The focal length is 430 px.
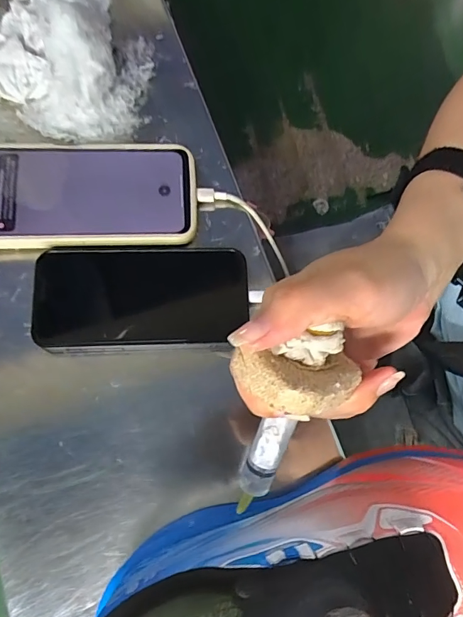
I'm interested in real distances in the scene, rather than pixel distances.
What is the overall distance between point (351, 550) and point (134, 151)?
31.6 cm

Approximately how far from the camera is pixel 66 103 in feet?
1.190

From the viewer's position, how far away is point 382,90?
153.4 cm

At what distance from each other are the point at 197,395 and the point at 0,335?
0.144m

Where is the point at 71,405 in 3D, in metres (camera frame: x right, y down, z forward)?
(-0.109, 0.069, 0.297)

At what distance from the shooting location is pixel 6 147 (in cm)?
35.7

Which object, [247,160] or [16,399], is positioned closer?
[16,399]

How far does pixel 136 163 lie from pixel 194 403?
0.199m

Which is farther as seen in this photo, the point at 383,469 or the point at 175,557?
the point at 383,469

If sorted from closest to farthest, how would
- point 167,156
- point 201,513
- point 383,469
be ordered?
point 383,469, point 201,513, point 167,156

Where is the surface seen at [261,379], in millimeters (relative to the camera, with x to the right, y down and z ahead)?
(13, 31, 176)

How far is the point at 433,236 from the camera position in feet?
0.716

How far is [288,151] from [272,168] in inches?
3.15

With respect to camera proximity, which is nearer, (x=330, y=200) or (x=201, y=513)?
(x=201, y=513)

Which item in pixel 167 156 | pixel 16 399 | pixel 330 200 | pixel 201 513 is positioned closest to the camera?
pixel 201 513

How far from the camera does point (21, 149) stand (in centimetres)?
35.4

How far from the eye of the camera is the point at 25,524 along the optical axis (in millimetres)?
270

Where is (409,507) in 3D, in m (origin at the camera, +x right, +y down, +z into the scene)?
(0.092, 0.103, 0.201)

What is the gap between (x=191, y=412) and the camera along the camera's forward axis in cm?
29.1

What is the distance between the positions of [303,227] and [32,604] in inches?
42.18

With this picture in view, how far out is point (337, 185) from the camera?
4.082 feet

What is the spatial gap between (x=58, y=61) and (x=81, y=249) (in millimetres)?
136

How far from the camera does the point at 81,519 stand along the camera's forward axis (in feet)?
0.884
